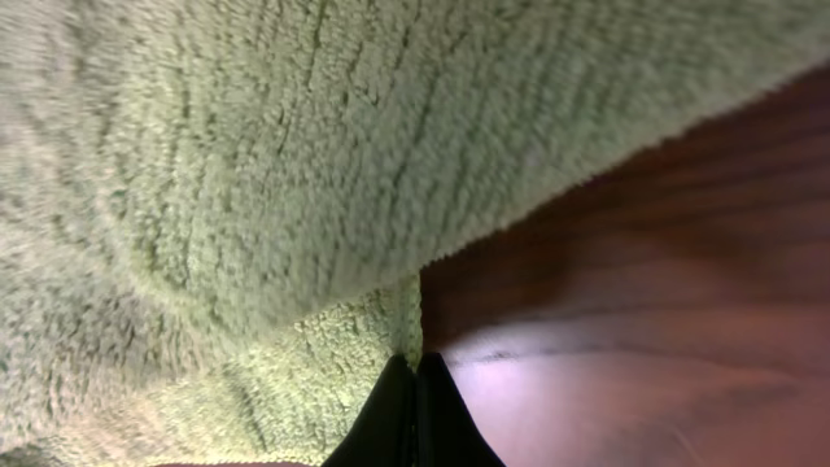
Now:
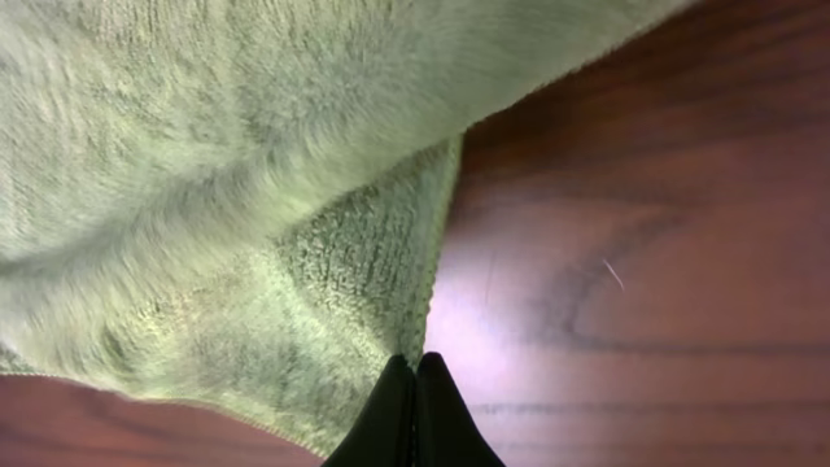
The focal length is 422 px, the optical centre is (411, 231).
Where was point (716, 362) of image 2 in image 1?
out of view
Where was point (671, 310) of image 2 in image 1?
out of view
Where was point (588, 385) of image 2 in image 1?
out of view
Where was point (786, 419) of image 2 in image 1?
out of view
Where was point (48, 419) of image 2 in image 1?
out of view
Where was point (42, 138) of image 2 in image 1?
out of view
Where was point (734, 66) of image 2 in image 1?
out of view
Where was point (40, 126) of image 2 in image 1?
out of view
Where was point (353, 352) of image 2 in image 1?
out of view
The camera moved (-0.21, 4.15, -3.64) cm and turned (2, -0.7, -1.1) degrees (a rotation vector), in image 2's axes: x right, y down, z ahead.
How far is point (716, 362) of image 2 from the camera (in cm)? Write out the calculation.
In image 1: out of view, so can't triangulate
Depth by eye ≈ 13.6 cm
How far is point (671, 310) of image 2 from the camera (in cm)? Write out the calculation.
In image 1: out of view, so can't triangulate
Depth by eye ≈ 13.4 cm
